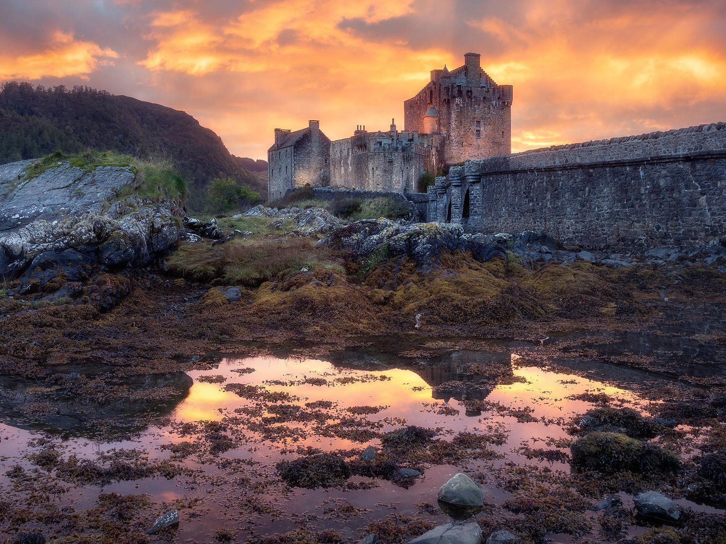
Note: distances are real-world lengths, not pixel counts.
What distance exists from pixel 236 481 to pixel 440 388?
11.2 ft

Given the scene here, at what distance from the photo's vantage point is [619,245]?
69.1ft

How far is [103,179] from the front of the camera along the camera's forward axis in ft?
55.3

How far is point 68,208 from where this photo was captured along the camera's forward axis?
15.4 meters

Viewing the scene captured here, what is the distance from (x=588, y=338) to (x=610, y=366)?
2.12 metres

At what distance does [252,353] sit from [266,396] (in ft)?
8.35

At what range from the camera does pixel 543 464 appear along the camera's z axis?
505cm

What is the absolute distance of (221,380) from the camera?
7.93 metres

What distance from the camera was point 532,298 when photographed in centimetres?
1324

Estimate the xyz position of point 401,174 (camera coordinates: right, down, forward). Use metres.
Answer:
(3.87, -9.88, 54.05)

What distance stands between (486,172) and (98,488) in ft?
88.9

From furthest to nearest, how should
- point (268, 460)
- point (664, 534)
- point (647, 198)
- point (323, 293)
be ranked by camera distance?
1. point (647, 198)
2. point (323, 293)
3. point (268, 460)
4. point (664, 534)

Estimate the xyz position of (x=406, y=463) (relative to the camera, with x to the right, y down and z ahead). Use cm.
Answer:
(41, 177, 512)

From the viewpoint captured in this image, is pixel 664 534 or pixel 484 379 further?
pixel 484 379

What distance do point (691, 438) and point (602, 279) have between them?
443 inches

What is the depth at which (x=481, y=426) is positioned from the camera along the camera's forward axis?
6.03m

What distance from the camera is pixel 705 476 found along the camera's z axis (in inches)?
180

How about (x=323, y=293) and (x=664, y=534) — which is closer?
(x=664, y=534)

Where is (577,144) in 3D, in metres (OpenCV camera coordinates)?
(9.31, -5.52, 22.84)

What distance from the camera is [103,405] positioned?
22.0 ft

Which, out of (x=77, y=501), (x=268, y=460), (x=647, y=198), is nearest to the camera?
(x=77, y=501)

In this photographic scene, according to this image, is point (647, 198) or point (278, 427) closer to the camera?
point (278, 427)

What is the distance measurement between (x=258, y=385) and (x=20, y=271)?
353 inches
